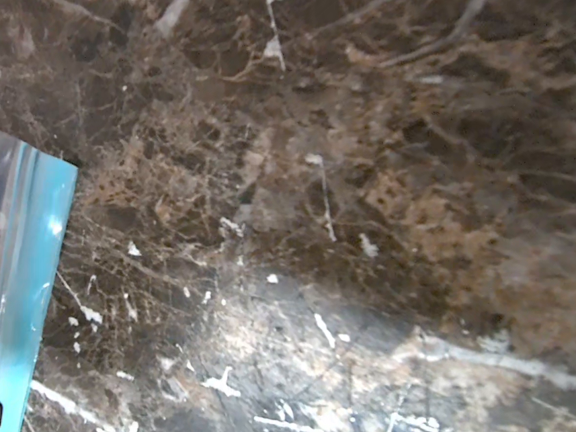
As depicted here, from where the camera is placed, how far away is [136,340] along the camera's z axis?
0.161 meters

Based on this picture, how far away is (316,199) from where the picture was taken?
5.42 inches

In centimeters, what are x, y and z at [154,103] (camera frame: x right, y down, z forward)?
(-4.4, -3.5, 14.4)

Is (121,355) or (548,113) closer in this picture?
(548,113)

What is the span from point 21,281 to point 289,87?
13.1 cm

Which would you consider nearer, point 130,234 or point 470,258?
point 470,258

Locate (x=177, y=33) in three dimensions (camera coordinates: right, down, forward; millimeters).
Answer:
(-35, -53, 139)

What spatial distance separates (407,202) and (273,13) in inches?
2.40

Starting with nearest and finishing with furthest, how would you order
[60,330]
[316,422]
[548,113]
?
[548,113]
[316,422]
[60,330]

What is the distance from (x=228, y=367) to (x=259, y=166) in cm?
6.5

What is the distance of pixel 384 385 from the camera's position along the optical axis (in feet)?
0.466

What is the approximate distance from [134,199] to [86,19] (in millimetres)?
60

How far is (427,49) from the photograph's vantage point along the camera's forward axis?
0.412 ft

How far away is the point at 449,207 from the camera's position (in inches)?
5.13

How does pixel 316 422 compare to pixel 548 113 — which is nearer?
pixel 548 113

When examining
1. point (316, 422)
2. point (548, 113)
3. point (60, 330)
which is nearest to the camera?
point (548, 113)

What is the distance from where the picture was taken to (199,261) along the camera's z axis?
0.490ft

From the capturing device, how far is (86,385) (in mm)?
171

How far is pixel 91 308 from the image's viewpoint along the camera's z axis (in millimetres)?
164

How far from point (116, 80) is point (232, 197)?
55 millimetres

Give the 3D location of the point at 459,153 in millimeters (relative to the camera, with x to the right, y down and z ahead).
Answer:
(40, -14, 128)

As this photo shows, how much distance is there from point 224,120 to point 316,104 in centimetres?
2.8

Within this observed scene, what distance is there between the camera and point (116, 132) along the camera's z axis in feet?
0.489
